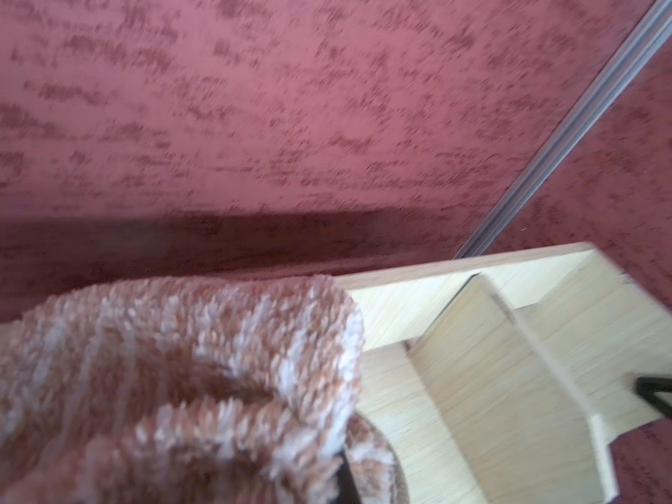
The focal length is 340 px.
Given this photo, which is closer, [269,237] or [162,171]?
[162,171]

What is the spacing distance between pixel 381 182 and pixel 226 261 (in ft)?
0.882

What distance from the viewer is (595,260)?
379 millimetres

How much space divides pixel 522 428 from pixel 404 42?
36.5 centimetres

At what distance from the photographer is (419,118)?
482 millimetres

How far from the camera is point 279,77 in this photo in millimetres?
343

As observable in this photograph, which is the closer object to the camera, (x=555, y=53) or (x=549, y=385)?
(x=549, y=385)

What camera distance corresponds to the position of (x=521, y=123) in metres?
0.608

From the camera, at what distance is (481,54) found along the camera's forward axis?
0.451 meters

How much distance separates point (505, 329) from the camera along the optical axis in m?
0.252

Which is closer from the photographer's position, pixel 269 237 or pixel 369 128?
pixel 369 128

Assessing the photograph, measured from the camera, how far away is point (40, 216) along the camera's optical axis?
0.326 m

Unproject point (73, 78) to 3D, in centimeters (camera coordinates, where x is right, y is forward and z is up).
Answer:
(-21.9, 26.0, 13.5)

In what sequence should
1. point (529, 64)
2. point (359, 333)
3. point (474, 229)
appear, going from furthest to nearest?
point (474, 229)
point (529, 64)
point (359, 333)

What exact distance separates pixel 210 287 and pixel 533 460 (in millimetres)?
258

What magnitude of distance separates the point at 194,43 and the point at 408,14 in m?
0.225

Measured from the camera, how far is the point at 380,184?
546 millimetres

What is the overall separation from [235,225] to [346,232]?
204 millimetres

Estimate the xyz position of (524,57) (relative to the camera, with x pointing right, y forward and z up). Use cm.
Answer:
(26.2, 49.3, 25.6)

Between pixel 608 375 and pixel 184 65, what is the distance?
513 mm

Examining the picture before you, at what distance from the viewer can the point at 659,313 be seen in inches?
13.54

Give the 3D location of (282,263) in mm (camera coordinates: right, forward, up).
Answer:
(-94, 573, -17)

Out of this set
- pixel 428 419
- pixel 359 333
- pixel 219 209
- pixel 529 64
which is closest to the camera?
pixel 359 333
